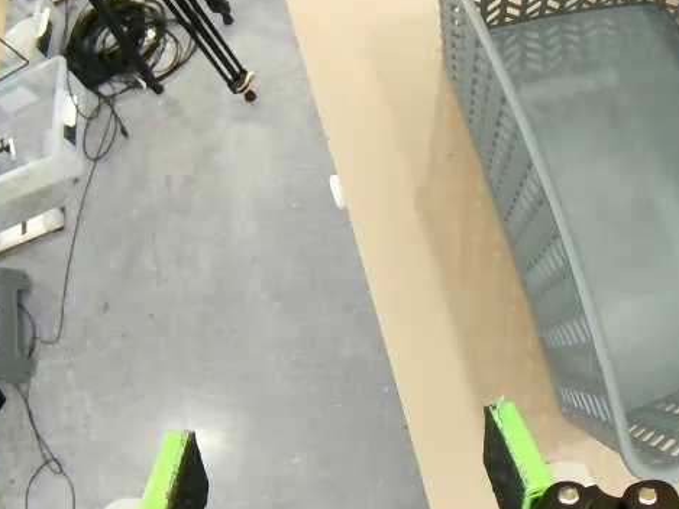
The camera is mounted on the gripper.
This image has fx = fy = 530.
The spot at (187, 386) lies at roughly 1.24m from the camera.
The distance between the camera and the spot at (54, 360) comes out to 1.33m.
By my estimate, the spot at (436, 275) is 0.32m from the camera.
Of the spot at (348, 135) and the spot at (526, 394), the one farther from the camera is the spot at (348, 135).
